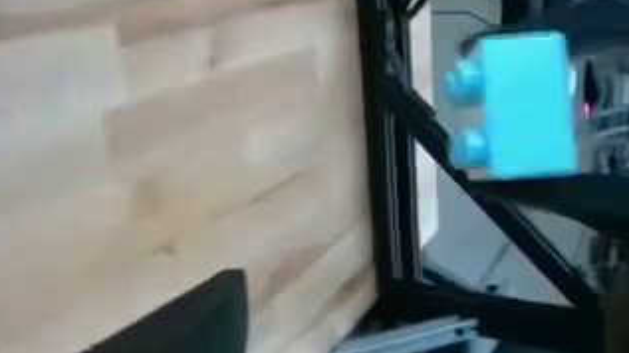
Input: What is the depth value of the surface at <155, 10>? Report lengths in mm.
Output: 369 mm or so.
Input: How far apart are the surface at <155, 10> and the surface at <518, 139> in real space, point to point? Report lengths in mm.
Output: Estimated: 277 mm.
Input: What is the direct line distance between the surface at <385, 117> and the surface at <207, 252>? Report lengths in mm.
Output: approx 249 mm
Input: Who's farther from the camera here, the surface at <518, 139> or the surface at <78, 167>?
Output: The surface at <78, 167>, by depth.
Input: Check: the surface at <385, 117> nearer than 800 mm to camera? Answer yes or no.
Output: yes
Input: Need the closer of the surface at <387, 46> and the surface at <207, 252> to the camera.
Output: The surface at <207, 252> is the nearer one.
